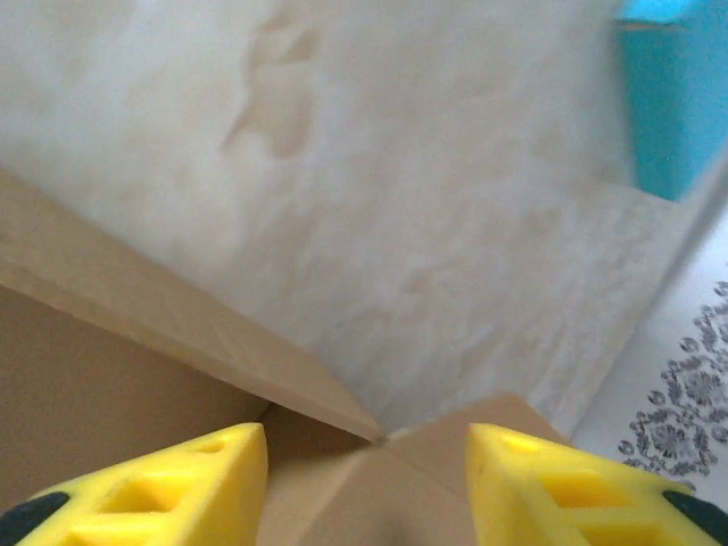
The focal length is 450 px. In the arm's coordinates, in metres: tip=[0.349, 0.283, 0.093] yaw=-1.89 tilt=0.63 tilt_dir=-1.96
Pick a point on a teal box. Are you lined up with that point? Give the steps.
Teal box: at (673, 40)
Spot straight below the gripper: (232, 301)
Gap right in the picture ≈ 0.216 m
Gap up in the picture ≈ 0.076 m
Picture right, in the arm's axes = (cos(yaw), sin(yaw)) = (cos(-1.89), sin(-1.89)) = (-0.314, -0.949)
Picture up, in the arm's axes = (-sin(yaw), cos(yaw)) = (0.949, -0.314)
Move = gap right · picture right + gap up · picture up = 0.216 · (-0.314, -0.949) + 0.076 · (0.949, -0.314) = (0.004, -0.229) m
New position = tip + move = (0.349, 0.283) + (0.004, -0.229) = (0.353, 0.054) m
Length of the move = √(0.004² + (-0.229)²) = 0.229 m
Lined up (within 0.02 m)? 0.229 ≥ 0.02, so no
